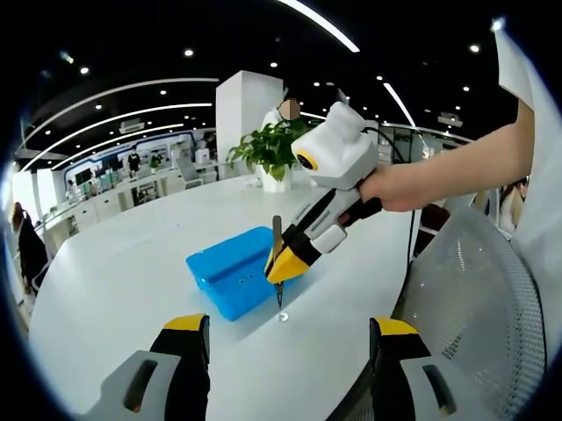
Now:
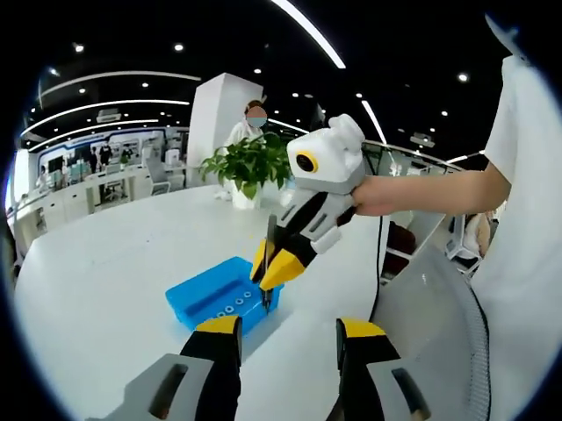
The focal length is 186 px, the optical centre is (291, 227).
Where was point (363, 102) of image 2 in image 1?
[384, 84]
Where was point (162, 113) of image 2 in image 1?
[186, 117]
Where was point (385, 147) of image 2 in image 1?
[414, 130]
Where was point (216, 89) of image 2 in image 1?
[236, 88]
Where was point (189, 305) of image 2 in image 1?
[212, 274]
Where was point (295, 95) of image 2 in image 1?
[316, 84]
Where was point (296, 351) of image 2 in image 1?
[319, 318]
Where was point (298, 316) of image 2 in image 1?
[324, 283]
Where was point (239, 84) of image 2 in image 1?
[258, 80]
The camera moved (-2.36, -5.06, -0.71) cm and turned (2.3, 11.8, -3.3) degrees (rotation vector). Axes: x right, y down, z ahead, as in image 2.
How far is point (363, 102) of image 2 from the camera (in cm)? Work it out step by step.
Match in image 1: (384, 84)
Lens distortion: too large to triangulate
Estimated depth: about 291.0 cm
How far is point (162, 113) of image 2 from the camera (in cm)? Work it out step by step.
Match in image 1: (186, 117)
Lens distortion: too large to triangulate
Estimated depth: about 320.6 cm
